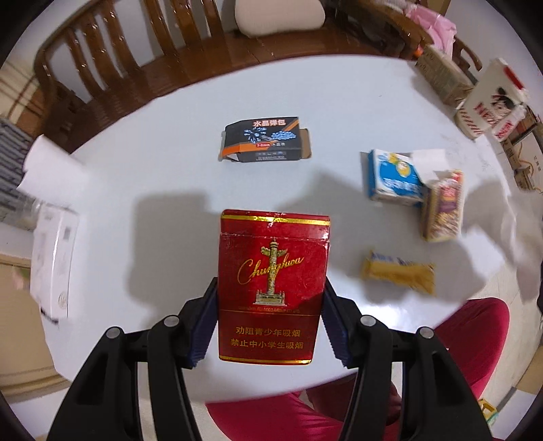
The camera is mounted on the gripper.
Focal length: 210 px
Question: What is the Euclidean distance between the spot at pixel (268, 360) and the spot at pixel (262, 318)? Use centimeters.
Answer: 2.7 centimeters

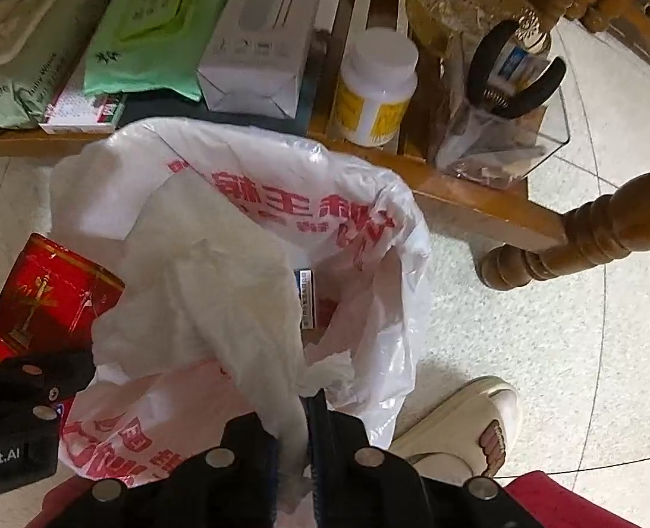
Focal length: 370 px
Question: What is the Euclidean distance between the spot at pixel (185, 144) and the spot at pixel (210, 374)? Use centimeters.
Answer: 21.2 centimeters

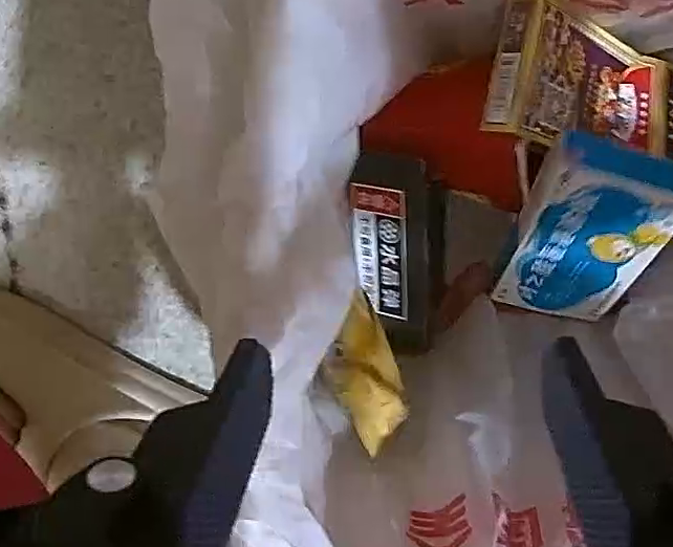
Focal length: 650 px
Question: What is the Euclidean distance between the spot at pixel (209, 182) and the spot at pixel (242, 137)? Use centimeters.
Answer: 1.3 centimeters

